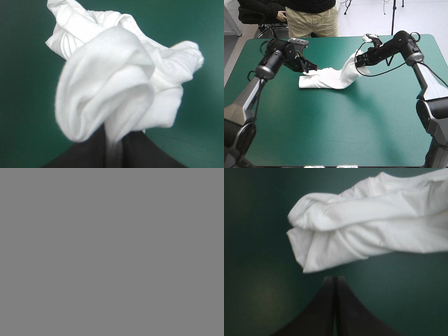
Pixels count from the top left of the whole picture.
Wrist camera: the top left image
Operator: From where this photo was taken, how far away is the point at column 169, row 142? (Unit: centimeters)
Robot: About 24.5 centimeters.
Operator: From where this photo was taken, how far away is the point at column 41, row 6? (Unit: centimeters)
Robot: About 41.6 centimeters.
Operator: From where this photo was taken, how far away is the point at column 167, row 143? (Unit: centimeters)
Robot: About 24.7 centimeters.
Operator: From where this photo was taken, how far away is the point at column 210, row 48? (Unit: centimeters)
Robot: About 22.9 centimeters.
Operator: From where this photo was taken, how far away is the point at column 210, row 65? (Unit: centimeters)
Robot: About 22.7 centimeters.
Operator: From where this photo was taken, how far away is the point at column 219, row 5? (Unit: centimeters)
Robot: About 22.8 centimeters.
